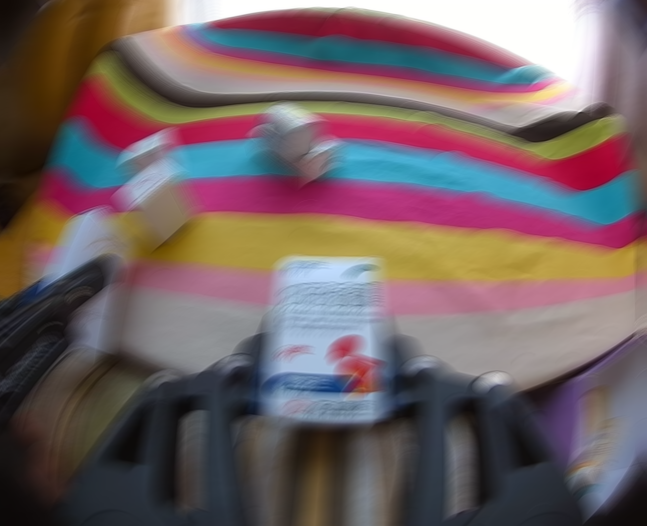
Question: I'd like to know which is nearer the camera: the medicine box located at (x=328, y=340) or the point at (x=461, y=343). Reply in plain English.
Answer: Going with the medicine box located at (x=328, y=340).

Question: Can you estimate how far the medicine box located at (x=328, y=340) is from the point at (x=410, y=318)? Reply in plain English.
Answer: Roughly 6.6 centimetres in a straight line.

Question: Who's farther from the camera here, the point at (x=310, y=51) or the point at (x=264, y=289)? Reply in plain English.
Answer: The point at (x=310, y=51), it's more distant.

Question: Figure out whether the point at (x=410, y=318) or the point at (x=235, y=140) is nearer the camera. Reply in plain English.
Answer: The point at (x=410, y=318) is nearer.

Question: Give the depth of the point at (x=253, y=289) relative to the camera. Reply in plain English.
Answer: 13.8 centimetres.

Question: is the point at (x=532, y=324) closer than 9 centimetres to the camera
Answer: No

